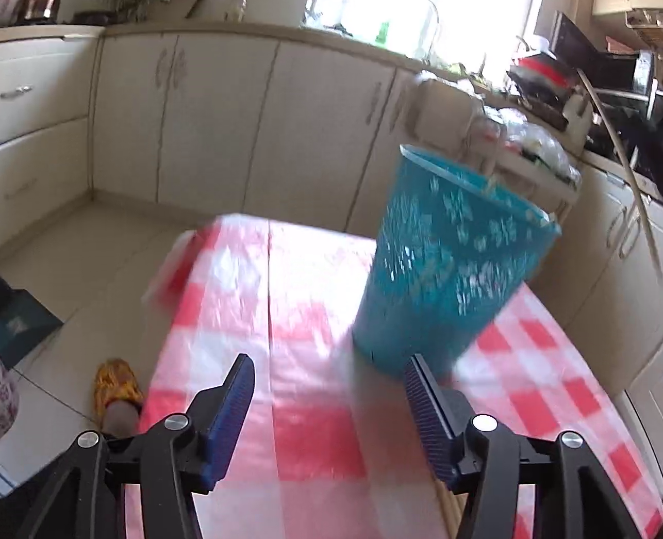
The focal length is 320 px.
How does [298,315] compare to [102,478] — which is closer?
[102,478]

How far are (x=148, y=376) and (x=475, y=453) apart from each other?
0.731 metres

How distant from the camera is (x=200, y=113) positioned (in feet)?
3.042

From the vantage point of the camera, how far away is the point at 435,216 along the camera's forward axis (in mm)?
179

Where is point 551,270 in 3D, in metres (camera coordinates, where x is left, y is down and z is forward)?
(-0.803, -0.004, 0.959)

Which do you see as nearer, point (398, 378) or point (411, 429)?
point (411, 429)

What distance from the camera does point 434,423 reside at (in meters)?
0.084

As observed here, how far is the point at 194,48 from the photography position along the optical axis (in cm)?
80.0

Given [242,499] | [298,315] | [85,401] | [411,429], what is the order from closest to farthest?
[242,499] < [411,429] < [298,315] < [85,401]

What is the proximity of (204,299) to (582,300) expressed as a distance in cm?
104.6

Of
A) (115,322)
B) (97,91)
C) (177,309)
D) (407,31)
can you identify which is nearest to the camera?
(177,309)

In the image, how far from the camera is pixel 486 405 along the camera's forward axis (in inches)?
9.38

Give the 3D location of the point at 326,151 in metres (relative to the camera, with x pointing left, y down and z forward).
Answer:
(0.015, -0.381, 0.980)

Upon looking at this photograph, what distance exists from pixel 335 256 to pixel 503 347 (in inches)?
8.93

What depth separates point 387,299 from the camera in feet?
0.735

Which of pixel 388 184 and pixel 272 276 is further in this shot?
pixel 388 184

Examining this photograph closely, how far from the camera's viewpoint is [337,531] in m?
0.128

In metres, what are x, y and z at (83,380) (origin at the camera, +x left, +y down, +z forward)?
(0.560, 0.247, 0.521)

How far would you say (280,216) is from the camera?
1114 millimetres

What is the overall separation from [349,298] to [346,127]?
2.562ft

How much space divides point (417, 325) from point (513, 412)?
0.145 meters

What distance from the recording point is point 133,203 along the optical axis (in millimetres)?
1116

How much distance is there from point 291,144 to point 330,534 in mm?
1020
